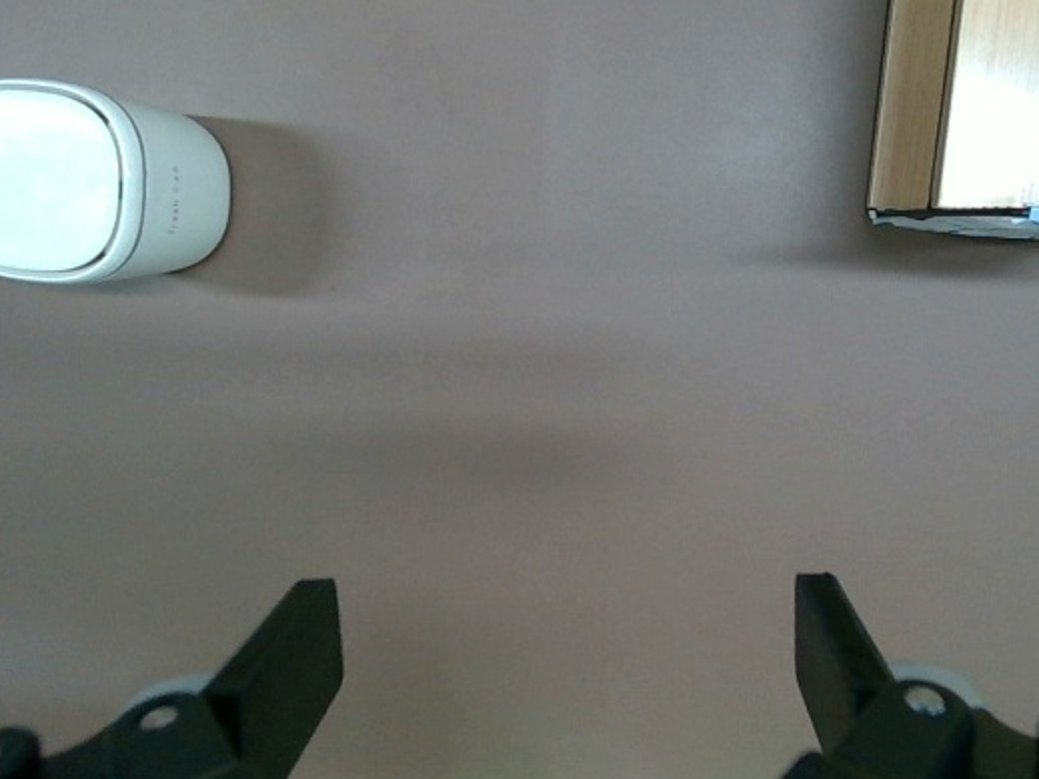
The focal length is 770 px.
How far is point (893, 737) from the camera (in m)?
0.089
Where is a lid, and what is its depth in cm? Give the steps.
Pixel: (47, 161)
Opposite edges: (47, 89), (47, 269)
Apparent size = 269 - 89 = 180 px
Actual size: about 11.7 cm
Depth = focal length * actual size / apparent size = 770 * 11.7 / 180 = 50.0 cm
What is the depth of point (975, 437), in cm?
61.3
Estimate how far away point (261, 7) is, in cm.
59.8
